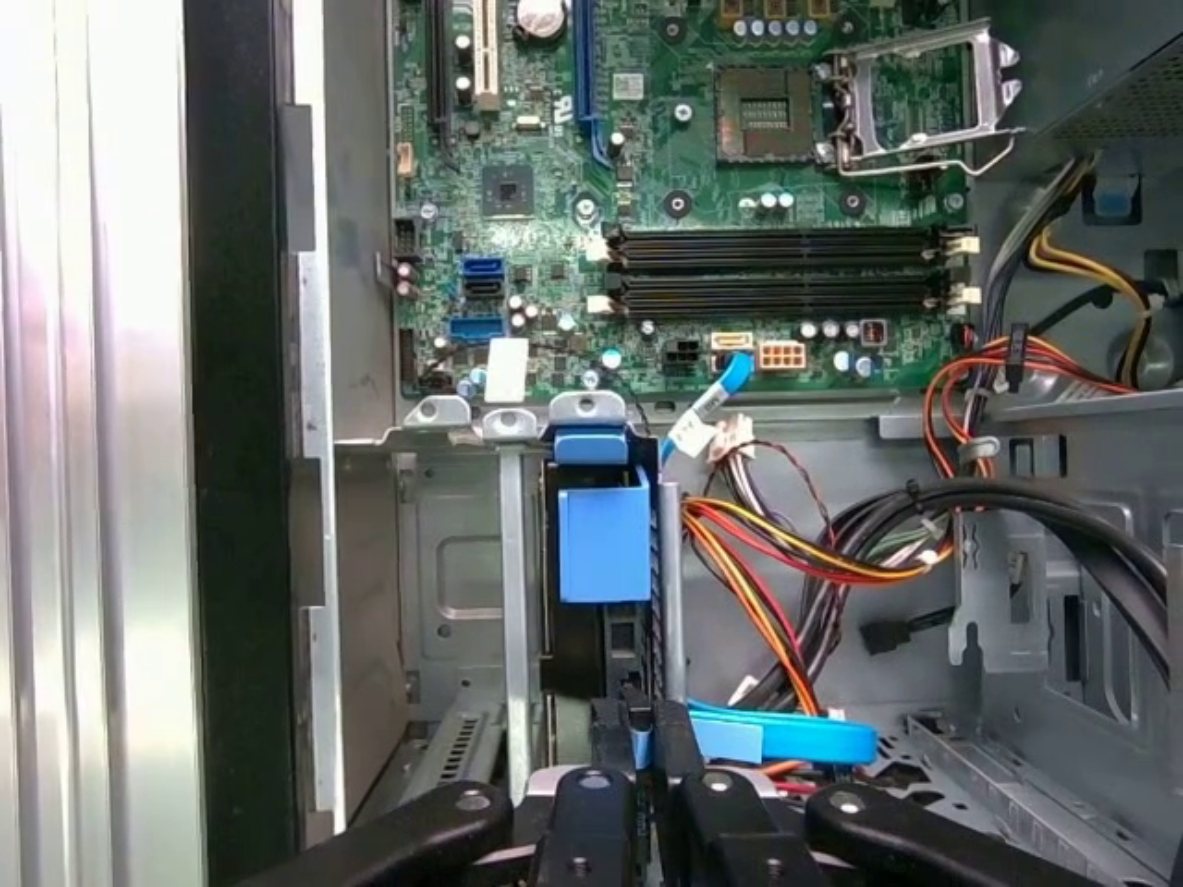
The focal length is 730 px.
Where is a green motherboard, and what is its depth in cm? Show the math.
Position in the image: (621, 121)
Endpoints: (396, 199), (965, 199)
Span in pixels = 965 − 396 = 569 px
True span ≈ 24.4 cm
Distance from the camera = focal length × true span / span in pixels = 730 × 24.4 / 569 = 31.3 cm
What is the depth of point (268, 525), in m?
0.152
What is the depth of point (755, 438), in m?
0.321
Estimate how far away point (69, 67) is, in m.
0.325
